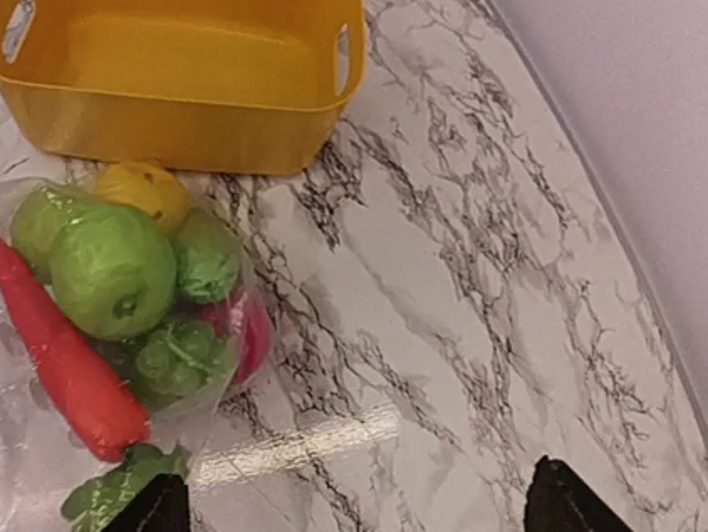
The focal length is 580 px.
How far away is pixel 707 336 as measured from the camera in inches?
20.87

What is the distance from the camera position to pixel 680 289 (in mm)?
554

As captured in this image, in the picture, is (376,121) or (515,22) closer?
(376,121)

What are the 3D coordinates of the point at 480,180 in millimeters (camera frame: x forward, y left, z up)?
(572, -128, 86)

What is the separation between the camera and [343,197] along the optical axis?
0.522 meters

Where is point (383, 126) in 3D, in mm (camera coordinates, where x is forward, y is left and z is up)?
(568, -30, 139)

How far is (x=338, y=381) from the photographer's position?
45.3cm

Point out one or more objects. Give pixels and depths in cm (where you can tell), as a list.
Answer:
- yellow fruit (145, 192)
- green apple (113, 269): 27.8 cm
- carrot (61, 351)

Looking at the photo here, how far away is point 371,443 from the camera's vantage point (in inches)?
17.29

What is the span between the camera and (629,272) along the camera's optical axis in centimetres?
58.0

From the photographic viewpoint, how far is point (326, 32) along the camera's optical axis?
53.7 centimetres

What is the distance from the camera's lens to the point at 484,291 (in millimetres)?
522

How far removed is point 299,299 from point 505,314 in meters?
0.189

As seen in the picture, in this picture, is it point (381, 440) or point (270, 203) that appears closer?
point (381, 440)

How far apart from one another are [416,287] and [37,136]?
352mm

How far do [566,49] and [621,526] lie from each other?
0.669 meters

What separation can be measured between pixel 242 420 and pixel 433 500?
6.38 inches

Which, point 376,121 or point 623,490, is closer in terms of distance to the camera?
point 623,490
